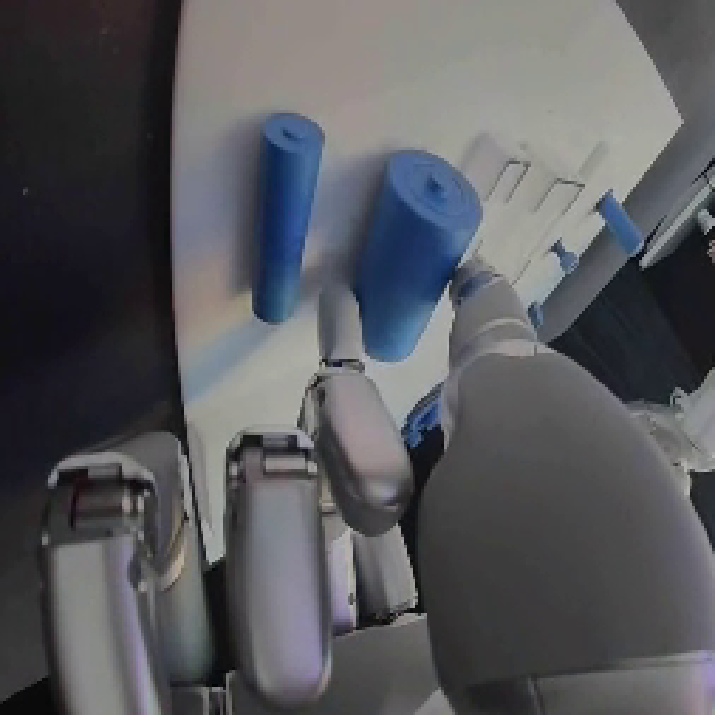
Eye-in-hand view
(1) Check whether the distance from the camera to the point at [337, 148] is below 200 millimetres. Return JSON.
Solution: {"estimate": true}
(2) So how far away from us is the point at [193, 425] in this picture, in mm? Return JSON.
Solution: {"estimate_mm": 155}
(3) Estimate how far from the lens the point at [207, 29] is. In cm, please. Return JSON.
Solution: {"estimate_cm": 6.4}
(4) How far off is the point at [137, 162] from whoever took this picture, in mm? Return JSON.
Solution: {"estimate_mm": 76}
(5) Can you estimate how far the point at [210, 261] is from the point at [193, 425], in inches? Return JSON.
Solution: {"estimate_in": 2.8}
